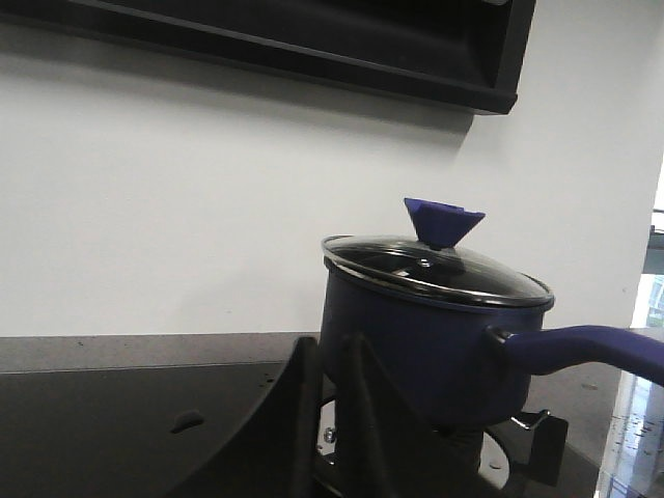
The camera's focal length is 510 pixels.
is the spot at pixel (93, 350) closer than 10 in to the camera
no
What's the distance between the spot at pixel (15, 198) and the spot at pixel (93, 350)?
The spot at pixel (93, 350) lies at a distance from the spot at pixel (15, 198) of about 6.6 in.
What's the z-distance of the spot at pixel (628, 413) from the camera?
The spot at pixel (628, 413) has a depth from the camera of 20.6 in.
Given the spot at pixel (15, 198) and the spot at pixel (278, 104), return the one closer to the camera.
Depth-wise, of the spot at pixel (15, 198) and the spot at pixel (278, 104), the nearer is the spot at pixel (15, 198).
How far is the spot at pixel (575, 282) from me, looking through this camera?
The camera sees the spot at pixel (575, 282) at a depth of 31.6 in.
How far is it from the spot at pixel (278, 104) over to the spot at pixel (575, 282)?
The vector from the spot at pixel (278, 104) to the spot at pixel (575, 282) has a length of 21.2 in.
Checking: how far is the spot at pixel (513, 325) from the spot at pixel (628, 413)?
The estimated distance from the spot at pixel (628, 413) to the spot at pixel (513, 325) is 12.0 in.
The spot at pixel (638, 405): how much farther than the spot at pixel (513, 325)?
The depth gap between the spot at pixel (513, 325) and the farther spot at pixel (638, 405) is 8.9 in.
